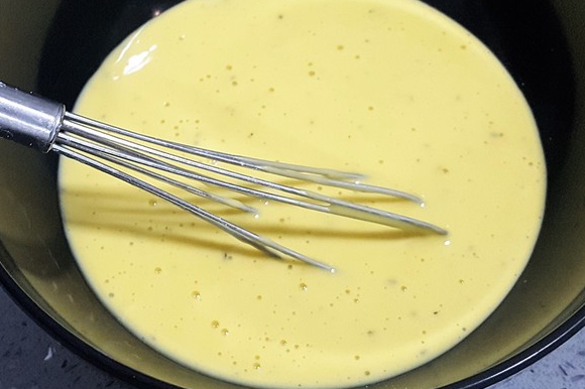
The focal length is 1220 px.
- camera range to the yellow batter (centimeters): 36
